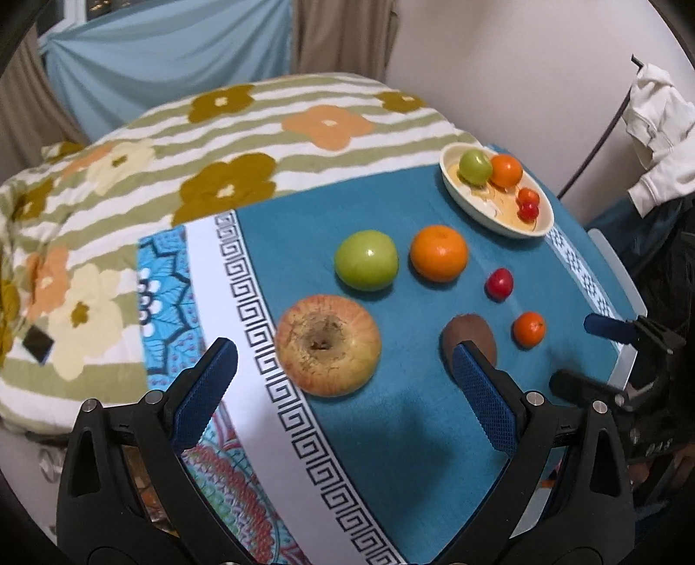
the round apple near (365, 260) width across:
5.4 centimeters.
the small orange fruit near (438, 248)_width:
5.5 centimeters.
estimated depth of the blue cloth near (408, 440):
17.5 centimeters.
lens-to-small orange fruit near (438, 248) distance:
23.3 centimeters.
